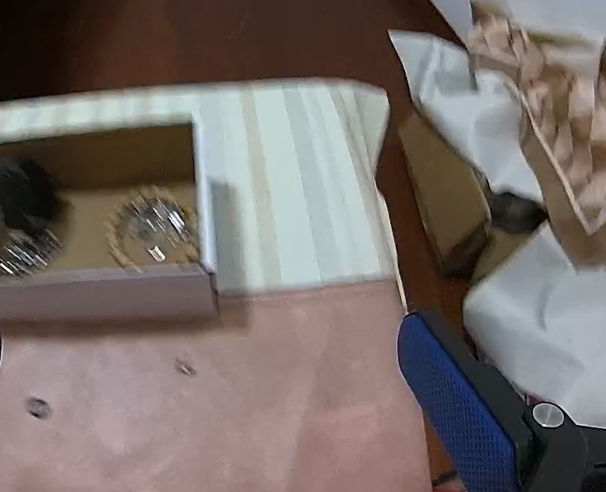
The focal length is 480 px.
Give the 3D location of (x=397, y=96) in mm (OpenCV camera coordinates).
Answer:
(235, -346, 1096)

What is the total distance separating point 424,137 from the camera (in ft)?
2.681

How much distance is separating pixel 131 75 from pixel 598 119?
100.3 centimetres

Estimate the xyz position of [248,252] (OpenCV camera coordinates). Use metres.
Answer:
(-0.039, 0.005, 0.345)

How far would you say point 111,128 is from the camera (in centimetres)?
30.5

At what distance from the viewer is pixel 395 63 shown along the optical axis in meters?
1.154

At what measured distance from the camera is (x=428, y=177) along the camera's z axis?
0.806m

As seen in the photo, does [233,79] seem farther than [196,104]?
Yes

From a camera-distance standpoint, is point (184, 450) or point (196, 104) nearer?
point (184, 450)

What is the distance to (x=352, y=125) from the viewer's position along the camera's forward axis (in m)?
0.424

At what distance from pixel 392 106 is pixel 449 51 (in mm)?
258

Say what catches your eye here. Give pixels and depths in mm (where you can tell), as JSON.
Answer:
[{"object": "small ring", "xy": [39, 407]}, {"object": "striped cloth", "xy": [280, 175], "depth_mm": 382}, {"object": "pink mat", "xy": [155, 485], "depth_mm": 258}, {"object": "silver chain", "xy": [24, 253]}, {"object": "cardboard box", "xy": [77, 236], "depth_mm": 335}, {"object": "bead bracelet", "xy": [153, 230]}]

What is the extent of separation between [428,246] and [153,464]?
0.702 metres

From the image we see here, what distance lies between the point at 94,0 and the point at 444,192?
116.1 cm

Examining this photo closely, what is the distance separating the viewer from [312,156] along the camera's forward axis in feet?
1.297

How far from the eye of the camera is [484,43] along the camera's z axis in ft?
2.575

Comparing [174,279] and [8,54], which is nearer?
[174,279]

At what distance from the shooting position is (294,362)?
30.8 centimetres
